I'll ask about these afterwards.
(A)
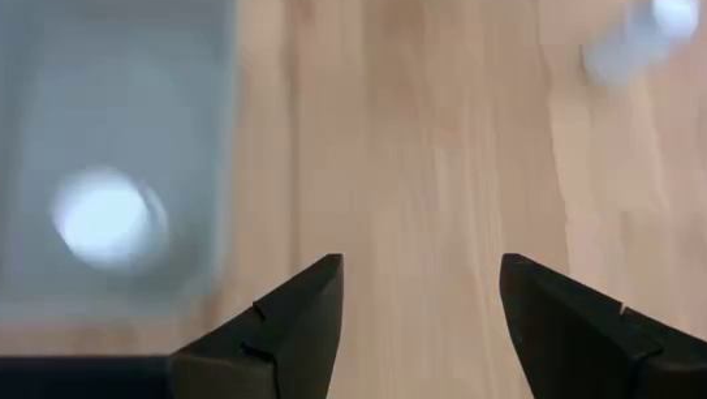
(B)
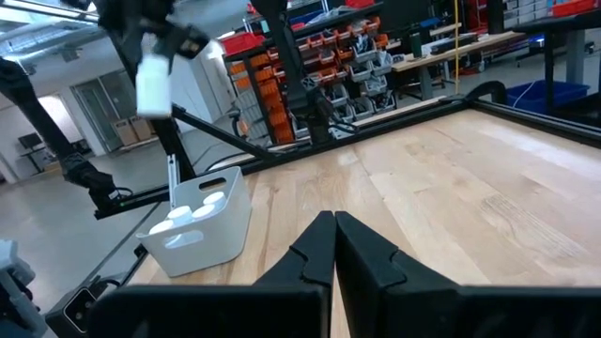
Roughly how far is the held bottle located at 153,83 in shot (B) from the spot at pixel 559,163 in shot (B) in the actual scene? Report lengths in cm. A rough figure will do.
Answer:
56
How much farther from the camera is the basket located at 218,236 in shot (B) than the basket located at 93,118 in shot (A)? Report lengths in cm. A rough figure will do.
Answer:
16
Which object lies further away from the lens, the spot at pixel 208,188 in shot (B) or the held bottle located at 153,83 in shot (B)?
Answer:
spot at pixel 208,188 in shot (B)
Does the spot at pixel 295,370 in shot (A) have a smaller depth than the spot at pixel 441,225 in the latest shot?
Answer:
Yep
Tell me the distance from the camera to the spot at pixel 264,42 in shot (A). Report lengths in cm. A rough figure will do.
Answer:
30
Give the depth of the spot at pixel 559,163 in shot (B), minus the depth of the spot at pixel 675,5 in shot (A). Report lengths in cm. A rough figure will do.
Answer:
16
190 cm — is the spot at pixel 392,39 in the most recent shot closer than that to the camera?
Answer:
Nope
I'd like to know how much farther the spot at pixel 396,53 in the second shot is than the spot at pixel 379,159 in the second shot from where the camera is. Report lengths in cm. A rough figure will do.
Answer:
224
